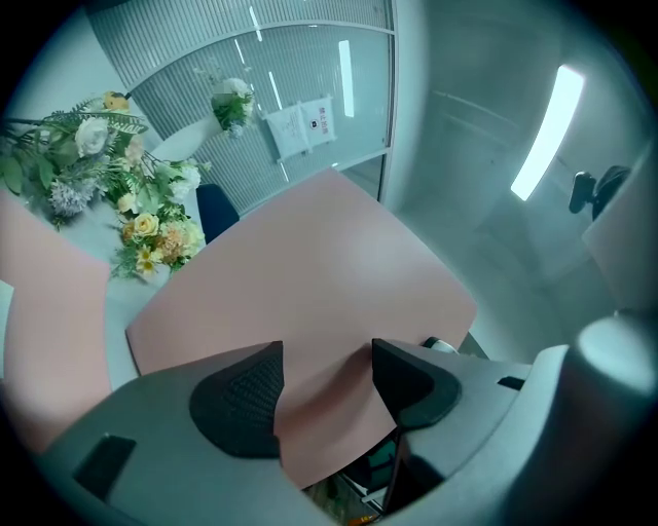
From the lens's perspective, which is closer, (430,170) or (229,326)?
(229,326)

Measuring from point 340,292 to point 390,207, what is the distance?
8.123 ft

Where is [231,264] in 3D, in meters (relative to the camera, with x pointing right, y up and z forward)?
(-0.073, 0.001, 0.109)

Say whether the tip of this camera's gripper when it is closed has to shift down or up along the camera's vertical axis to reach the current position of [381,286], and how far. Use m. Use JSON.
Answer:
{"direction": "up", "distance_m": 0.039}

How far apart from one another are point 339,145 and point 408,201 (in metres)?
1.81

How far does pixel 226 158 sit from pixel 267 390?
1.16 m

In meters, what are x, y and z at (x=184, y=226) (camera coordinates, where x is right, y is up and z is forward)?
(-0.268, 0.074, 0.227)

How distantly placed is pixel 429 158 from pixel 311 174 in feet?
5.75

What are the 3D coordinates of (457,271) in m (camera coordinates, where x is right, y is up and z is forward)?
(1.743, -0.078, 1.728)

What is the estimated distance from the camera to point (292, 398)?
0.274 ft

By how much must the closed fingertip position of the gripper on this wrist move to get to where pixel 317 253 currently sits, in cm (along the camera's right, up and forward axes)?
(-1.5, 6.3, 0.3)

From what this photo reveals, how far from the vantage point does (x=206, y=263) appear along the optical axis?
0.356 ft

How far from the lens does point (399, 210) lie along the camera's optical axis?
2.40 meters

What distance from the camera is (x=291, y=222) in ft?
0.39

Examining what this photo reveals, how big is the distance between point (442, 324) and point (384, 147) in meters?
1.83

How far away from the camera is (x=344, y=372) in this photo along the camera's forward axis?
0.09 metres

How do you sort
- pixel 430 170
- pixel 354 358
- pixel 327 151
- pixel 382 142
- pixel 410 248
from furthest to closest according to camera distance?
pixel 430 170, pixel 382 142, pixel 327 151, pixel 410 248, pixel 354 358

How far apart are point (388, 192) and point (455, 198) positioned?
1.02 m

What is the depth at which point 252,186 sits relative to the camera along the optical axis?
994mm

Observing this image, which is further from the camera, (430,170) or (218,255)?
(430,170)

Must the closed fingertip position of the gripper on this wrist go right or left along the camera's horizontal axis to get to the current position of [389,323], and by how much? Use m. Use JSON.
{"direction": "right", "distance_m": 0.036}

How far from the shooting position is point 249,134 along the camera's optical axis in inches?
28.19

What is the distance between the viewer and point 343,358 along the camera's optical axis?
0.312 ft

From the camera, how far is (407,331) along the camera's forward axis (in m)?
0.10

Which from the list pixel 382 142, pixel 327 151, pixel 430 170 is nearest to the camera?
pixel 327 151

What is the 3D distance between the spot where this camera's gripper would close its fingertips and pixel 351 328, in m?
0.02
